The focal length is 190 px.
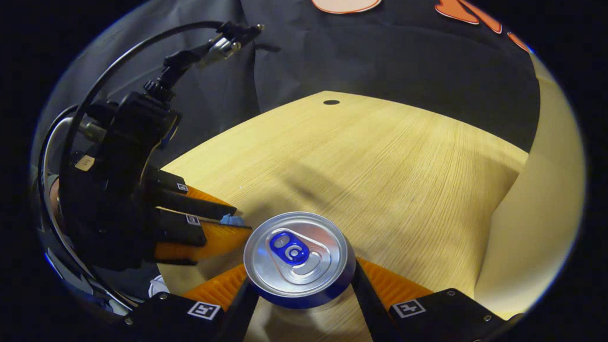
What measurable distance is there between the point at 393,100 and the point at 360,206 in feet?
1.554

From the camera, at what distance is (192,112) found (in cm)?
63.3

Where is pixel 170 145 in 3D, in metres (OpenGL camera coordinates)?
(-0.552, 0.133, -0.627)

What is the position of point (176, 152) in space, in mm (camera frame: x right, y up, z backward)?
(-536, 97, -653)

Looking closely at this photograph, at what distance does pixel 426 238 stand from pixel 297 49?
799 mm

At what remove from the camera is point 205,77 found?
593 millimetres

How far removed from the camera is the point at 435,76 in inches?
13.92

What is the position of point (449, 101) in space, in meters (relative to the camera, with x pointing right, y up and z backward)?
(0.413, 0.237, -0.378)

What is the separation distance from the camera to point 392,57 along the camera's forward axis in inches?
16.11

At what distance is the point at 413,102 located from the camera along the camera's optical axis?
48.2cm

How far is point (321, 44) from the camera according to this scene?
0.538 metres

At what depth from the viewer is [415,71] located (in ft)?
1.284

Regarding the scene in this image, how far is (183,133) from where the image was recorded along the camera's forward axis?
644 mm

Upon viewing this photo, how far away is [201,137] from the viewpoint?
0.701m

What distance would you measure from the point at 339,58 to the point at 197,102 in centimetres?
57.5

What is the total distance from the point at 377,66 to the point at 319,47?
243 millimetres
